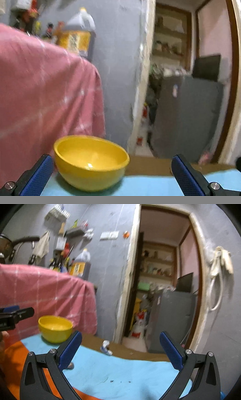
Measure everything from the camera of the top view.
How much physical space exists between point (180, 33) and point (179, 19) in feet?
0.95

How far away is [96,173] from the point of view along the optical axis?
0.17 metres

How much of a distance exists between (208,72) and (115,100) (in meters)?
1.09

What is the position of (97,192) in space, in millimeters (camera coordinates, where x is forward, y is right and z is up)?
(199, -37, -161)

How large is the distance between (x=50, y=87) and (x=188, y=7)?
242.8cm

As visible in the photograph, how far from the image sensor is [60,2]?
65.2 cm

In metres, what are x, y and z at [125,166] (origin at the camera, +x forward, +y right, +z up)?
(0.204, 0.009, -0.107)

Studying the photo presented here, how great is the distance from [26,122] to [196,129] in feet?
4.08

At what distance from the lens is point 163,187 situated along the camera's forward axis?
0.23m

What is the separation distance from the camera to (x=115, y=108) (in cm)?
69.9

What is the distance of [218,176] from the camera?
9.75 inches

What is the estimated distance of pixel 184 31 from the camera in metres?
1.87

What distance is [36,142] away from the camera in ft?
0.60

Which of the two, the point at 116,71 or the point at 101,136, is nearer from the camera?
the point at 101,136

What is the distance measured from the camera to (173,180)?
24.7cm

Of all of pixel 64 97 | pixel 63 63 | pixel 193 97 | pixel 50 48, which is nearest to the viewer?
pixel 50 48

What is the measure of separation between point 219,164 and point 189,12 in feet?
7.51

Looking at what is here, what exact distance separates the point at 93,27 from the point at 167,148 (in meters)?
1.06

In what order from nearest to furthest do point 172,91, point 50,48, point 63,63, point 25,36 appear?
point 25,36, point 50,48, point 63,63, point 172,91

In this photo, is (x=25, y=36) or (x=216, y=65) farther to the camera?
(x=216, y=65)

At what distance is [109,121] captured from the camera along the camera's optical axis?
27.63 inches

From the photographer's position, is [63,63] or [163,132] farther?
[163,132]

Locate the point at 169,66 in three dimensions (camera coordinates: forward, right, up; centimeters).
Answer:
(198.1, 73.1, 48.1)
